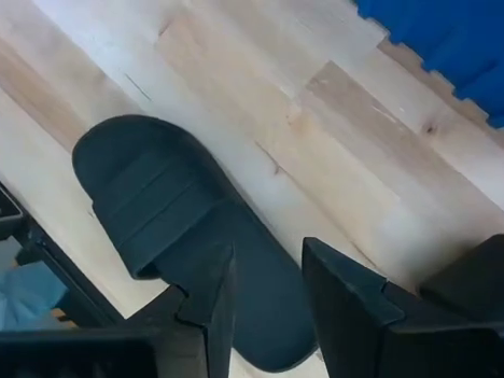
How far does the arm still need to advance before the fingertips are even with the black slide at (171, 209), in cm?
~11.7 centimeters
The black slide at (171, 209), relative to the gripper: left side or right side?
left
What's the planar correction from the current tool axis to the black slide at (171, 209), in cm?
left by 5.8 centimeters and down by 3.7 centimeters
